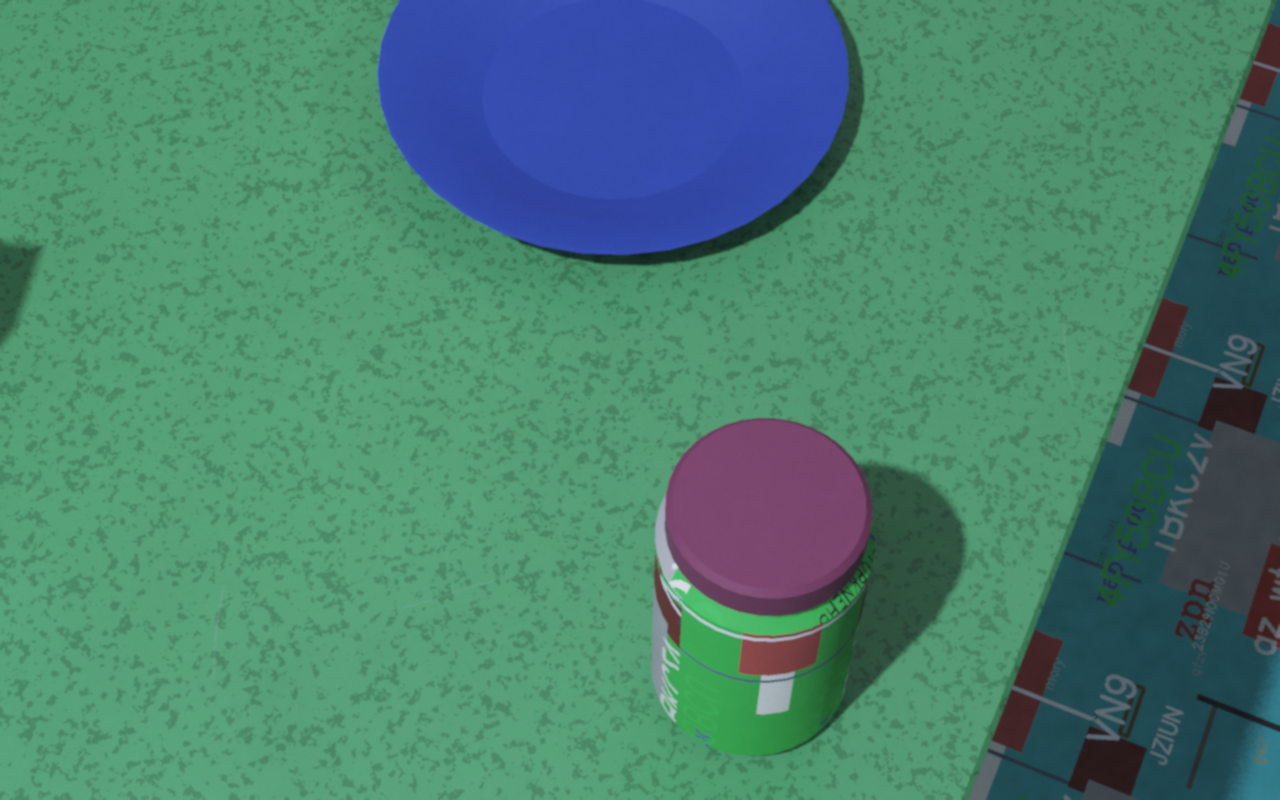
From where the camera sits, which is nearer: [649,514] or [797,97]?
[649,514]

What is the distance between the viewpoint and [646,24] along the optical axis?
0.849 meters

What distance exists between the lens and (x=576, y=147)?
815mm

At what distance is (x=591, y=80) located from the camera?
833 mm

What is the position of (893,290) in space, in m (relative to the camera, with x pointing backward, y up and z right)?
(-0.785, 0.041, 0.094)

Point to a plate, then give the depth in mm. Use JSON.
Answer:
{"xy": [613, 112], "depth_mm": 824}

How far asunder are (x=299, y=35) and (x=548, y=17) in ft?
0.330

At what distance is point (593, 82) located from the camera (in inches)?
32.77

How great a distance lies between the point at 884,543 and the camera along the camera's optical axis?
727mm

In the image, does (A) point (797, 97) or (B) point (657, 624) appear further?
(A) point (797, 97)

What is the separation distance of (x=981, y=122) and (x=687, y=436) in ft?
0.612

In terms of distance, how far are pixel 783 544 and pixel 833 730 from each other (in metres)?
0.116

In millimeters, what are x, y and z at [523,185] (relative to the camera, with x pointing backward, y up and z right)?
(-801, 81, -44)

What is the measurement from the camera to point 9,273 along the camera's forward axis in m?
0.785

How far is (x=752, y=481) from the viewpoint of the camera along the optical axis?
0.609 m

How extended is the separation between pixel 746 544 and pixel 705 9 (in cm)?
32.1

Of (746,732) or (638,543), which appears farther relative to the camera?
(638,543)

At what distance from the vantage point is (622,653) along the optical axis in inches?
27.72
